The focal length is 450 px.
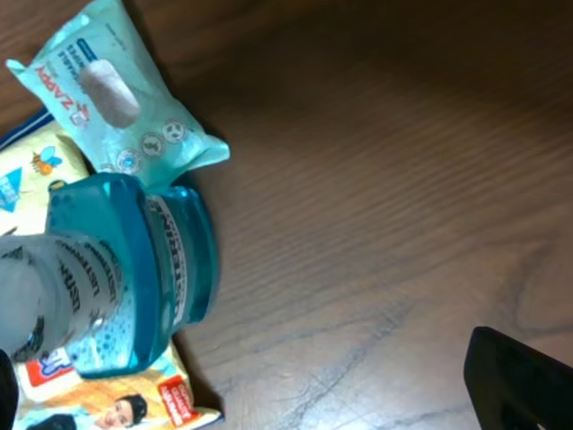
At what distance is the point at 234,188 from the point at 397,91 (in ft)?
0.369

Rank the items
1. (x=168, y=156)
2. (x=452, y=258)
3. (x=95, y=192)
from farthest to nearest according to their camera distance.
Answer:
(x=452, y=258) → (x=168, y=156) → (x=95, y=192)

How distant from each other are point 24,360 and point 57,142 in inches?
7.59

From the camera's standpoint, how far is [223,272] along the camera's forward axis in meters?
0.272

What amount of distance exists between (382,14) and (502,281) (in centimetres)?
17.1

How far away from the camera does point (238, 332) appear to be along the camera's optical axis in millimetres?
271

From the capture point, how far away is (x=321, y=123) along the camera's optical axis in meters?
0.276

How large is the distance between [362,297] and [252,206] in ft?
0.277

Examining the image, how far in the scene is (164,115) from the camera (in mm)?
246

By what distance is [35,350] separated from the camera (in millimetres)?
97

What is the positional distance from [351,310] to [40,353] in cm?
19.8

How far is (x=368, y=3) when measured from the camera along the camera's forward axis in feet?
0.914

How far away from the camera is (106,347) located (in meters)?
0.137

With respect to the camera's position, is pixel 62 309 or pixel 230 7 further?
pixel 230 7

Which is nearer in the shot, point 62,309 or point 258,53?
point 62,309

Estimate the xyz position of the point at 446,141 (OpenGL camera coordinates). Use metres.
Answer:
(0.092, 0.043, -0.274)

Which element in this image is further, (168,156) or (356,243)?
(356,243)

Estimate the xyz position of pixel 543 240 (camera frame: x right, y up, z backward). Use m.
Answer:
(0.143, -0.014, -0.271)

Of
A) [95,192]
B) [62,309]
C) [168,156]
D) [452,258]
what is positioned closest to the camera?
[62,309]

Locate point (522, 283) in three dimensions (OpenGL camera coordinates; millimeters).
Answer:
(132, -39, -270)

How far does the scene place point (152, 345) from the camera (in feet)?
0.476

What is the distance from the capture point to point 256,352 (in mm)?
270

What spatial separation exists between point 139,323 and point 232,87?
179 millimetres
